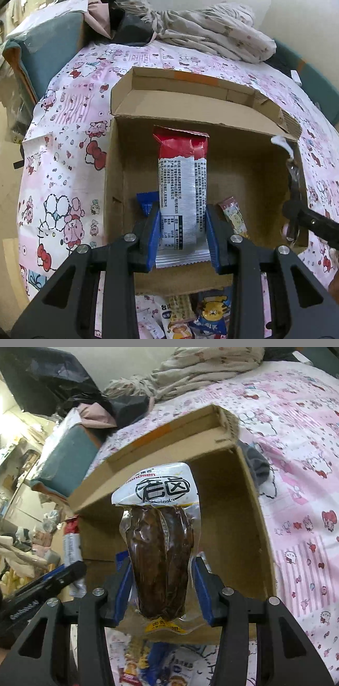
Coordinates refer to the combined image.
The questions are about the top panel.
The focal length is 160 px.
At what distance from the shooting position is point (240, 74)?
1.820ft

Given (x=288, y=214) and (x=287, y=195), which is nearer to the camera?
(x=288, y=214)

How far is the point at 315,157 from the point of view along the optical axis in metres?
0.39

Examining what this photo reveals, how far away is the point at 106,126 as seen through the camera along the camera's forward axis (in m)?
0.31

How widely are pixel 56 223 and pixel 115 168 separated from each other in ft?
0.52

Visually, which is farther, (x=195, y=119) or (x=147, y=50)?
(x=147, y=50)

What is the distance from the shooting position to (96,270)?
68 mm

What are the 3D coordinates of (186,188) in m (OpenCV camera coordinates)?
(0.012, 0.013, 0.111)

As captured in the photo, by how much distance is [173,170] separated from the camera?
0.11 metres

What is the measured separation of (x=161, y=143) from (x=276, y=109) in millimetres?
279

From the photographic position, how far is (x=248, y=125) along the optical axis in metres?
0.19

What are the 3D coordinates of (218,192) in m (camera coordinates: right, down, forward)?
(0.083, 0.039, 0.262)

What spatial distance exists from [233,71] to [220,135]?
1.894 ft

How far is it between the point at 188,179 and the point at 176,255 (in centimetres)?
5.8

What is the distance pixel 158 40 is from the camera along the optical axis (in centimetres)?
66.9

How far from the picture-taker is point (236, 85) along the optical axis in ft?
1.01
